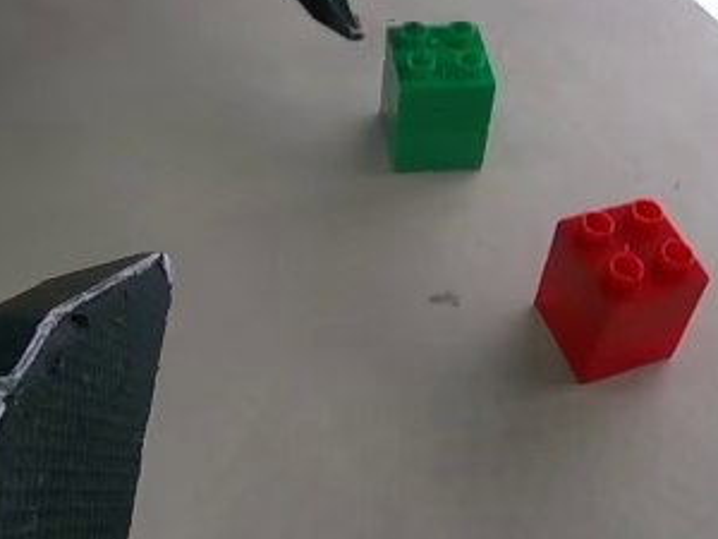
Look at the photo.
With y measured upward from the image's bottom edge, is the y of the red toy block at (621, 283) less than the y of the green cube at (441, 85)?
yes

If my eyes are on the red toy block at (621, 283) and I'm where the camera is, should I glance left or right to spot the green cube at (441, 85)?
left

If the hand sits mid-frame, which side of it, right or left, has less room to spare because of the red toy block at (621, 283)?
right

